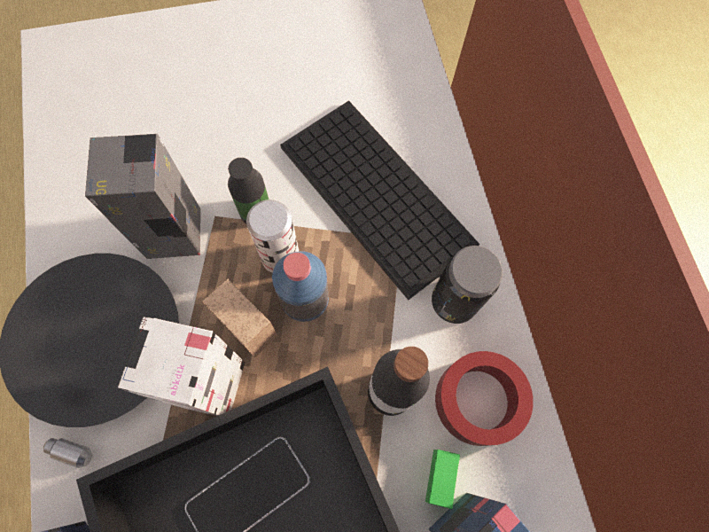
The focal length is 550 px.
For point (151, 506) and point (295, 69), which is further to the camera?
point (295, 69)

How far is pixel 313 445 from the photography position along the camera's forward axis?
0.682m

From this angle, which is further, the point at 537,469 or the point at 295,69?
the point at 295,69

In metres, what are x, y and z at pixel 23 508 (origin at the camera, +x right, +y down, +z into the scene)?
(-0.738, 0.541, 1.219)

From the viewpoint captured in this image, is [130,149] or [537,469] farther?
[537,469]

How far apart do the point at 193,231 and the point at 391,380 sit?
359mm

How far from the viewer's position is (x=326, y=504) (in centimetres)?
66.0

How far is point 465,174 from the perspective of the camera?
818 millimetres

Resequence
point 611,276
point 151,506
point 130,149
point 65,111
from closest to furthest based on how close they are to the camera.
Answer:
point 130,149, point 151,506, point 611,276, point 65,111

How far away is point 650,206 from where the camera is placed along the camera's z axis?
66.5cm

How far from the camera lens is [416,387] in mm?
542

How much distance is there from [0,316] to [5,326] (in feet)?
2.577

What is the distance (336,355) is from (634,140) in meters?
0.468

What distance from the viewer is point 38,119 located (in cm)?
83.6

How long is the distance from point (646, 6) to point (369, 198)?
4.908ft

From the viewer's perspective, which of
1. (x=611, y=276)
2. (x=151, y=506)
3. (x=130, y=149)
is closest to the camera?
(x=130, y=149)

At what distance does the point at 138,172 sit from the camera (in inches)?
23.23

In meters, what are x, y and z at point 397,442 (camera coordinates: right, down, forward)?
(0.054, 0.222, 0.690)

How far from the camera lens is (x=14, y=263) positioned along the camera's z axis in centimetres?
140.8

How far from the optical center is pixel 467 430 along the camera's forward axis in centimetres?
65.0

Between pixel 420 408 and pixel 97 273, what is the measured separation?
470mm

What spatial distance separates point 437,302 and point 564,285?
0.330 m

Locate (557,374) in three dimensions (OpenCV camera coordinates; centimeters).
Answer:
(38.2, 20.5, 103.0)
